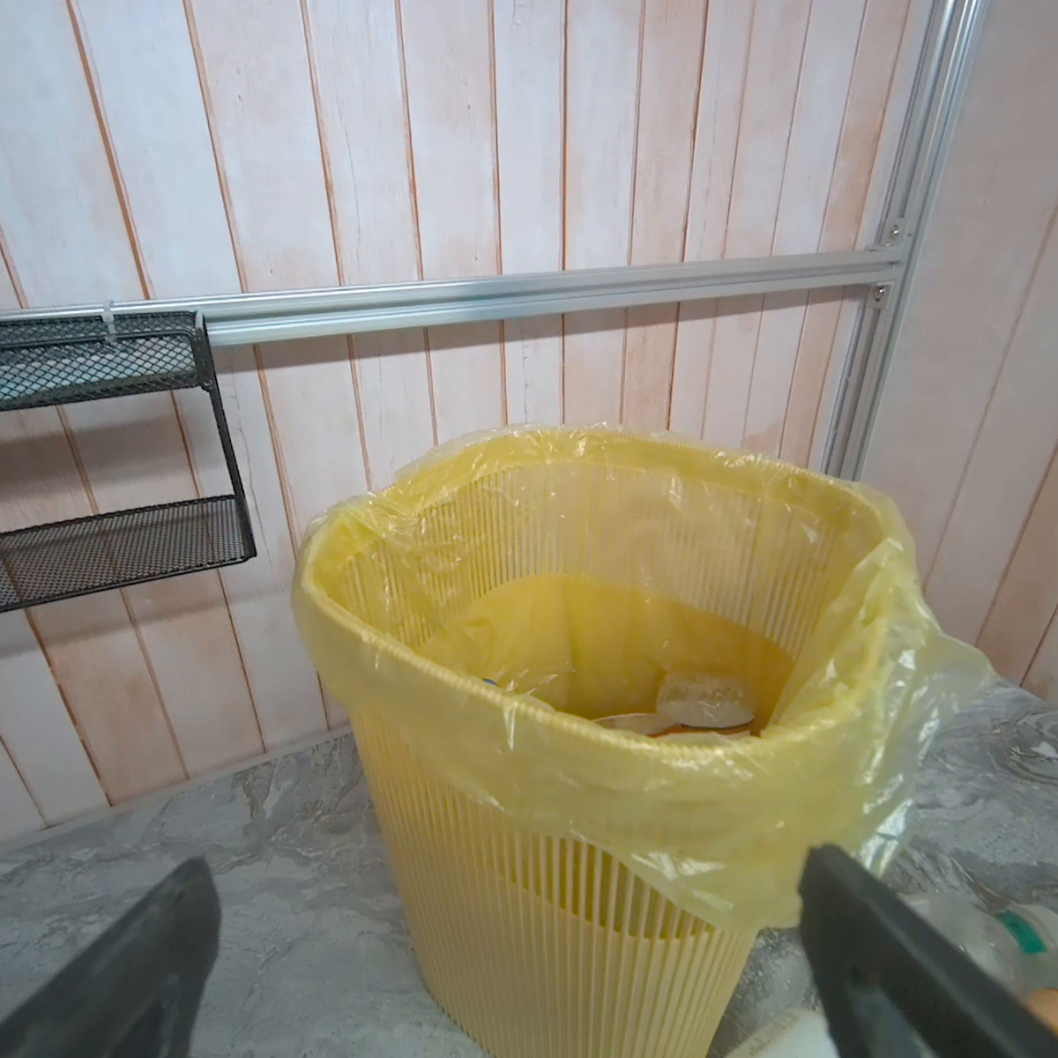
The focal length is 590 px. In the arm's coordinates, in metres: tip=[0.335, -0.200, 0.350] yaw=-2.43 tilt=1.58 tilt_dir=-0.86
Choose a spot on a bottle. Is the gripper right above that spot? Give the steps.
Bottle: pixel (1023, 945)
Going straight down, the gripper lands: below the picture
Error right in the picture ~ 0.302 m
Error up in the picture ~ 0.156 m
Picture right, in the arm's axes = (cos(yaw), sin(yaw)) = (cos(-2.43), sin(-2.43)) = (-0.757, -0.653)
Picture up, in the arm's axes = (-sin(yaw), cos(yaw)) = (0.653, -0.757)
Move = error right * picture right + error up * picture up = 0.302 * (-0.757, -0.653) + 0.156 * (0.653, -0.757) = (-0.127, -0.315) m
New position = tip + move = (0.335, -0.200) + (-0.127, -0.315) = (0.208, -0.515) m
Distance to move = sqrt((-0.127)**2 + (-0.315)**2) = 0.340 m
Lined up (within 0.02 m)? 0.340 >= 0.02, so no
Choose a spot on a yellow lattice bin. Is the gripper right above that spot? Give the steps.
Yellow lattice bin: pixel (558, 567)
Going straight down, the gripper lands: below the picture
Error right in the picture ~ 0.031 m
Error up in the picture ~ 0.314 m
Picture right, in the arm's axes = (cos(yaw), sin(yaw)) = (cos(-2.43), sin(-2.43)) = (-0.757, -0.653)
Picture up, in the arm's axes = (-sin(yaw), cos(yaw)) = (0.653, -0.757)
Move = error right * picture right + error up * picture up = 0.031 * (-0.757, -0.653) + 0.314 * (0.653, -0.757) = (0.182, -0.258) m
New position = tip + move = (0.335, -0.200) + (0.182, -0.258) = (0.517, -0.458) m
Distance to move = sqrt(0.182**2 + (-0.258)**2) = 0.316 m
Lined up (within 0.02 m)? 0.316 >= 0.02, so no
